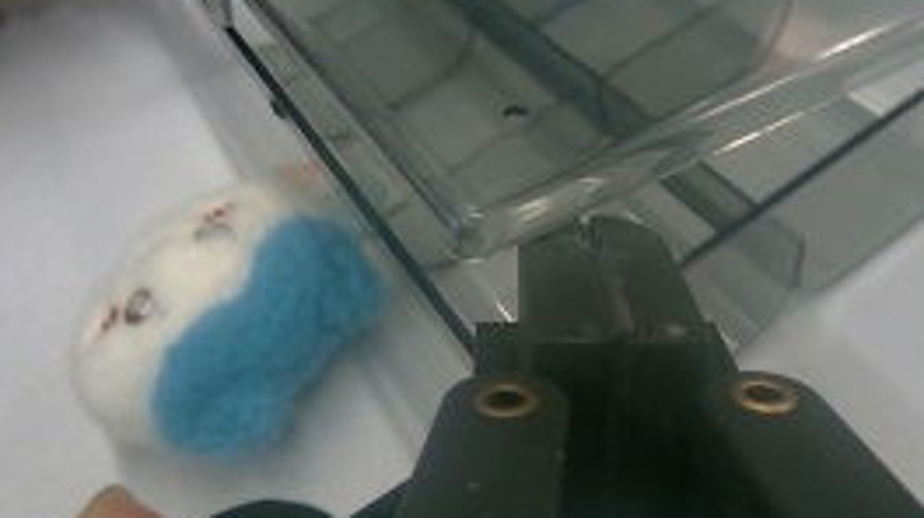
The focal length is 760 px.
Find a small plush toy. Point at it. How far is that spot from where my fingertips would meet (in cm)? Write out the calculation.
Where the fingertips would meet: at (590, 331), depth ≈ 11.2 cm
Small plush toy: at (239, 295), depth ≈ 14.7 cm
Ahead = object depth − fingertip depth = 14.7 − 11.2 = 3.5 cm
Right of the fingertips ≈ -6.5 cm
Down from the fingertips ≈ -0.5 cm
Distance = √(ahead² + right² + down²) = √(3.5² + (-6.5)² + (-0.5)²) = 7.4 cm
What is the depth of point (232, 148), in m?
0.220
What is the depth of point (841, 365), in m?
0.150
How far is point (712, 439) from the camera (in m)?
0.069
